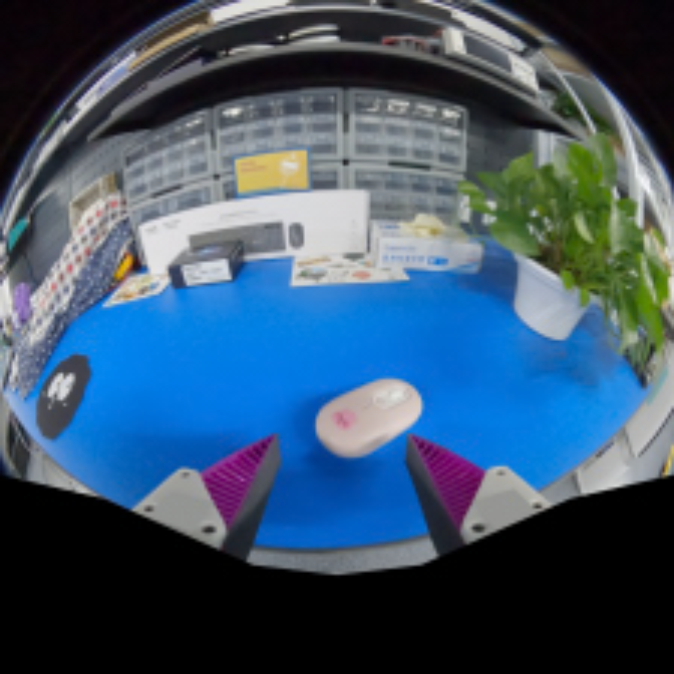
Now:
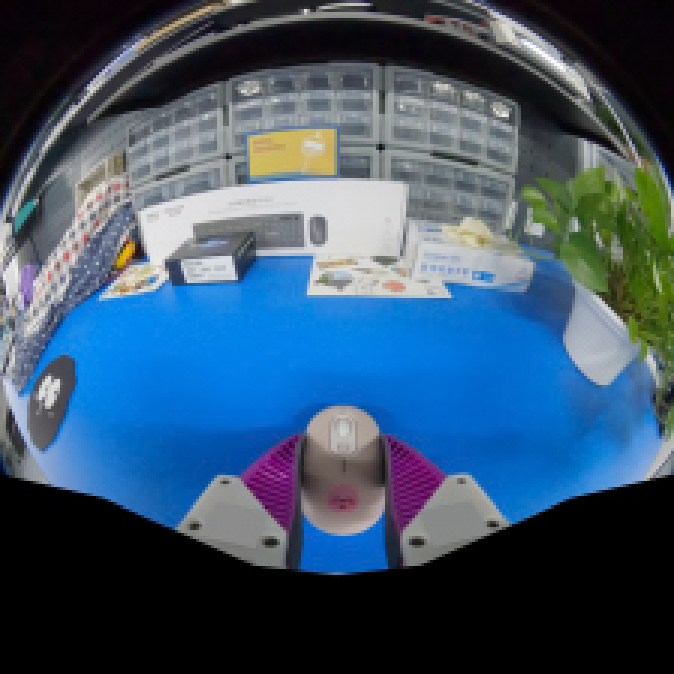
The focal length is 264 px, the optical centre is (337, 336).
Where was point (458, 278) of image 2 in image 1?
[415, 264]
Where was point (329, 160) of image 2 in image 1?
[303, 177]
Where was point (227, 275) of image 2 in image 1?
[223, 275]
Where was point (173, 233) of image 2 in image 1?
[171, 244]
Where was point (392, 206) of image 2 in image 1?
[357, 210]
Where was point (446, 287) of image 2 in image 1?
[405, 272]
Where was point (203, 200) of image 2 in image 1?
[197, 214]
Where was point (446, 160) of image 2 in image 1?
[402, 168]
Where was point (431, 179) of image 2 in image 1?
[390, 185]
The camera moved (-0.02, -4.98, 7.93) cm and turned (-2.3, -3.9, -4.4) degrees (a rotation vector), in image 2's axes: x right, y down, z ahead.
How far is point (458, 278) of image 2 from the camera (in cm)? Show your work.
In image 1: (415, 264)
Lens distortion: too large to triangulate
Depth: about 38.8 cm
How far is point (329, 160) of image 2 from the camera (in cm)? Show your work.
In image 1: (303, 177)
Lens distortion: too large to triangulate
Depth: about 34.6 cm
